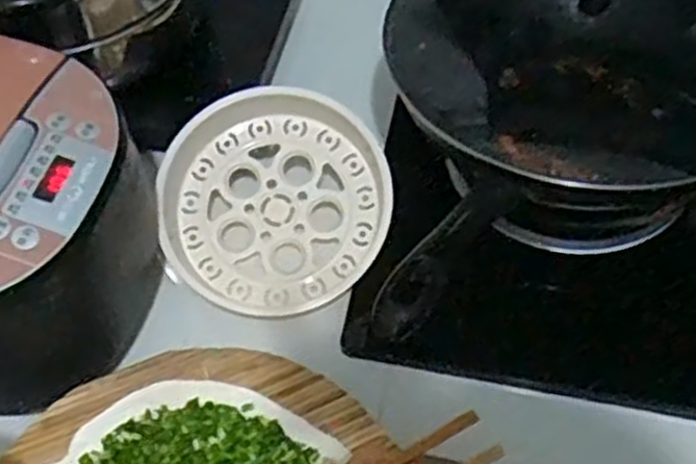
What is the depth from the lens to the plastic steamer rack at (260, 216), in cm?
76.3
